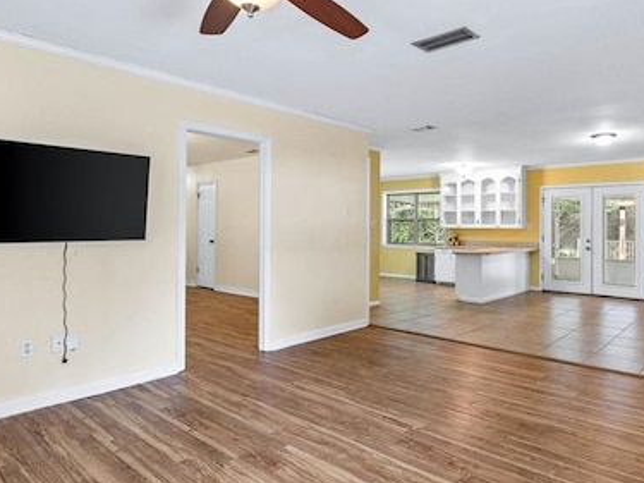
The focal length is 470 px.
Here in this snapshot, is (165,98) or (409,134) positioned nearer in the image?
(165,98)

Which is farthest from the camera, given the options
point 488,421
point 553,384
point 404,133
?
point 404,133

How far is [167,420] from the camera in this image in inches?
126

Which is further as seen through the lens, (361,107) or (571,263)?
(571,263)

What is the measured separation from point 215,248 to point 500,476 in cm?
736

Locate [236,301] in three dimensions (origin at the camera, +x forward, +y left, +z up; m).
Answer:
(7.74, 1.29, -0.94)

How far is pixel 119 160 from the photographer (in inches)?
142

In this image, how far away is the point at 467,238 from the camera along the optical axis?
9461mm

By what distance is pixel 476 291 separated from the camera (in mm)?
7152

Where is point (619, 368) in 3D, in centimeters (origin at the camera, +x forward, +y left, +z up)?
(373, -258, -110)

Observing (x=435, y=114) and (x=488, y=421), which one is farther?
(x=435, y=114)

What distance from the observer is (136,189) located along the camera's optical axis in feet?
12.1

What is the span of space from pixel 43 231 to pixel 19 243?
6.6 inches

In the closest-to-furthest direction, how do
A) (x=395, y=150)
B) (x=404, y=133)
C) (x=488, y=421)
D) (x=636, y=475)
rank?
(x=636, y=475) → (x=488, y=421) → (x=404, y=133) → (x=395, y=150)

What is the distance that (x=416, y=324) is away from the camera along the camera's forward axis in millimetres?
5798

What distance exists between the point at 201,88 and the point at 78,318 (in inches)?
81.1

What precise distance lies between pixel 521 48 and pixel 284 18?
1.54 m

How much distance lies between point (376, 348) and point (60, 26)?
364 centimetres

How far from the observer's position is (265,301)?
475 cm

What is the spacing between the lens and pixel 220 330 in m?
5.69

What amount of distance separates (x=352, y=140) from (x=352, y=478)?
3.95 metres

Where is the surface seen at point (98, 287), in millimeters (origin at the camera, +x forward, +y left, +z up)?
(3696, 1583, -327)

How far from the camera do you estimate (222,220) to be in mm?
8849
